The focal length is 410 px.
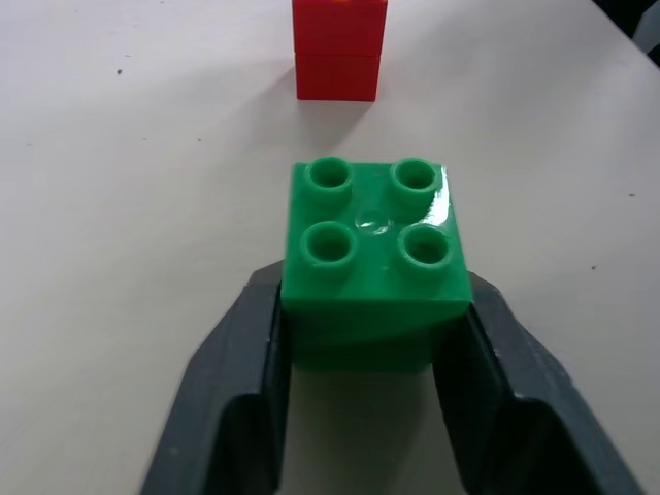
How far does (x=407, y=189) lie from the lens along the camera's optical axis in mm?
75

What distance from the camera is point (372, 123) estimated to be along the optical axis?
144 millimetres

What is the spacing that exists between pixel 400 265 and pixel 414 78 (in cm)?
11.4

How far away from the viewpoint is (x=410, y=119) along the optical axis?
14.4 centimetres

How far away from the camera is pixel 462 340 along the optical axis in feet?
0.231

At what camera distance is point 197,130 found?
14.5cm

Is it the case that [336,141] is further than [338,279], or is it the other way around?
[336,141]

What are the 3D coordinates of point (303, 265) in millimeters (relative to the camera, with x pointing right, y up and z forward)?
(-4, -3, 68)

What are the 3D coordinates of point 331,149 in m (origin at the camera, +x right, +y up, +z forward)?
(0.001, 0.034, 0.137)

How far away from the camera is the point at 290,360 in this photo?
3.04 inches

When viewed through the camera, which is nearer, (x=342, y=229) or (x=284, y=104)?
(x=342, y=229)

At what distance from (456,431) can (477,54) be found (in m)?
0.152

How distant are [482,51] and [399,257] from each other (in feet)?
0.458

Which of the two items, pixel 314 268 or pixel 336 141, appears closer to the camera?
pixel 314 268

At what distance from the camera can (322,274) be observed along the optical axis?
2.64 inches

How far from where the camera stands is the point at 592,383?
88 mm

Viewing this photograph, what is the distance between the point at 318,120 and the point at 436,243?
3.60 inches

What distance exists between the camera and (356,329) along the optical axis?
0.241 ft

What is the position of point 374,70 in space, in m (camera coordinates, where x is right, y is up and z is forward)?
(0.016, 0.064, 0.146)

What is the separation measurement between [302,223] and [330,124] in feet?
0.264

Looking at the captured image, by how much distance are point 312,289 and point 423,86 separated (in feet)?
0.385
